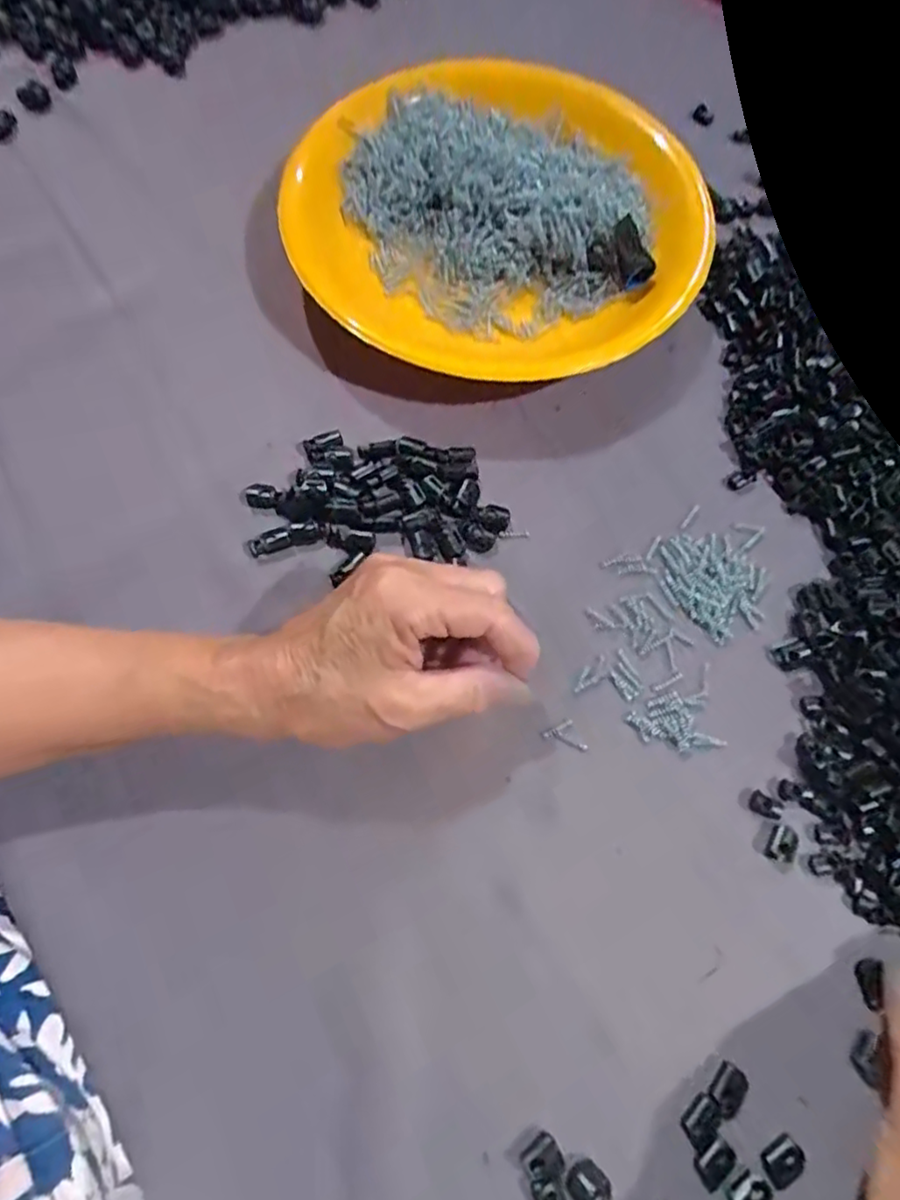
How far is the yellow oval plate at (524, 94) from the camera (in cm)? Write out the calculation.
Endpoints: (277, 221), (714, 221)
Physical size ≈ 26.6 cm
Apparent size = 714 − 277 = 437 px
Focal length ≈ 650 px
Distance = focal length × physical size ÷ apparent size = 650 × 26.6 ÷ 437 = 39.6 cm
